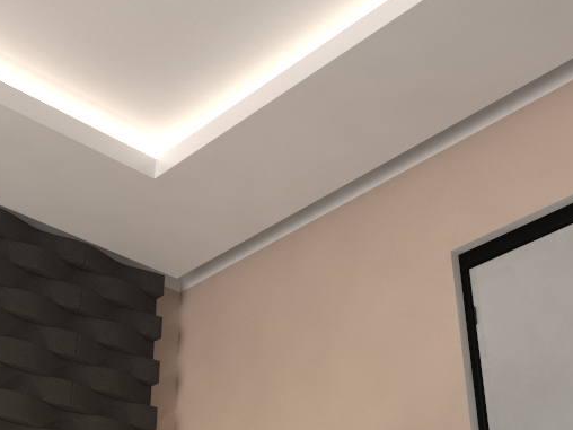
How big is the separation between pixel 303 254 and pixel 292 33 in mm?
979

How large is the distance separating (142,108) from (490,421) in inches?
64.5

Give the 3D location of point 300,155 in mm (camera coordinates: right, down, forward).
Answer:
(51, -213, 3552)

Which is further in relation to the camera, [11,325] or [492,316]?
[11,325]

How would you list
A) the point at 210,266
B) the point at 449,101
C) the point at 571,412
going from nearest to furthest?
1. the point at 571,412
2. the point at 449,101
3. the point at 210,266

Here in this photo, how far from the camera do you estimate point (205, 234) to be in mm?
4013

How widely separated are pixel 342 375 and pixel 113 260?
1192 mm

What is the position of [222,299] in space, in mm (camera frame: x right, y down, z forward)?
(-269, 358, 4191)

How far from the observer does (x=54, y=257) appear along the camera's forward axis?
3.91 m

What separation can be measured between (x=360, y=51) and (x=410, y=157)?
2.23 ft

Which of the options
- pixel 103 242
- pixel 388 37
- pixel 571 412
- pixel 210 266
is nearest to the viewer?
pixel 571 412

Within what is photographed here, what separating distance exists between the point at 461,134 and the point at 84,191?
141 cm

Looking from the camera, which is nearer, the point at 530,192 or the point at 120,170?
the point at 530,192

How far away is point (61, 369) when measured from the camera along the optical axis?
3.76m

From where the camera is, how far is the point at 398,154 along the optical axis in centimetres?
355

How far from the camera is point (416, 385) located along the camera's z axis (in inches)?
127

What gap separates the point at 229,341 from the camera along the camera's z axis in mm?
4051

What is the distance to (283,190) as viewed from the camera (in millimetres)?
3745

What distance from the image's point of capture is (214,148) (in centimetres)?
351

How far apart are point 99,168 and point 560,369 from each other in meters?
1.75

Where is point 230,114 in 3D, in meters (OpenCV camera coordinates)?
(-0.19, -0.35, 3.44)

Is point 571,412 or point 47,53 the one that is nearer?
point 571,412

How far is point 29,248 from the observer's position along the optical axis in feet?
12.6
